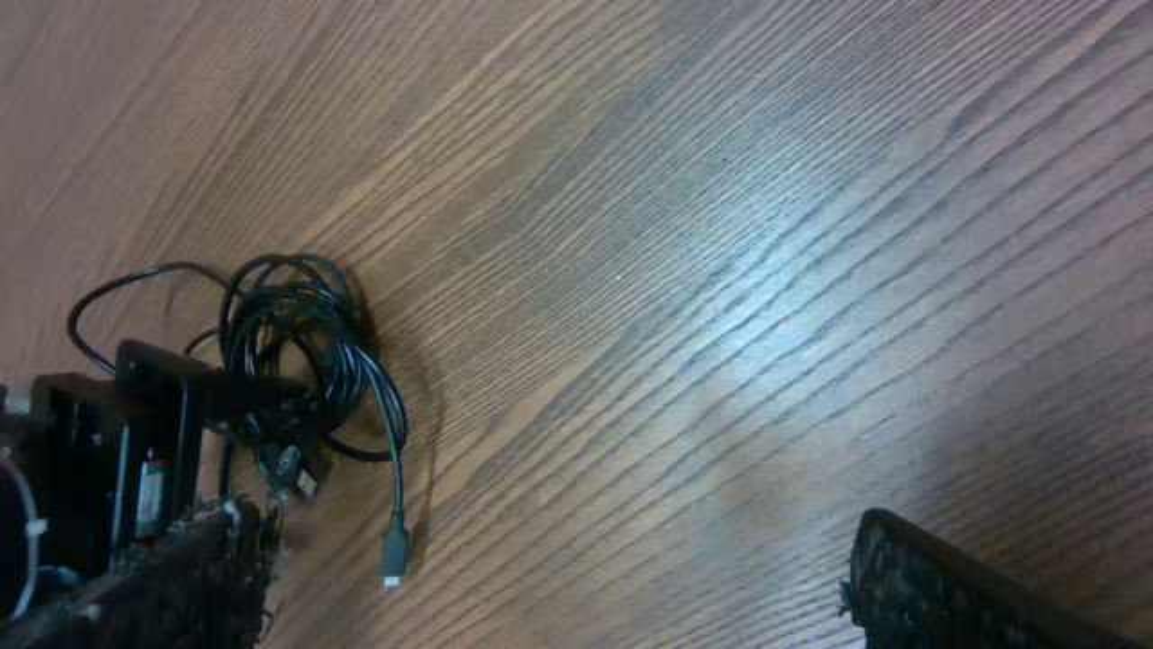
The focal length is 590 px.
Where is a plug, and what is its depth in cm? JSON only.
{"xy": [393, 548], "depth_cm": 30.1}
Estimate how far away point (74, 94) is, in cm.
48.7
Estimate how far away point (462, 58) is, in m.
0.311
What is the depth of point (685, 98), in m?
0.256
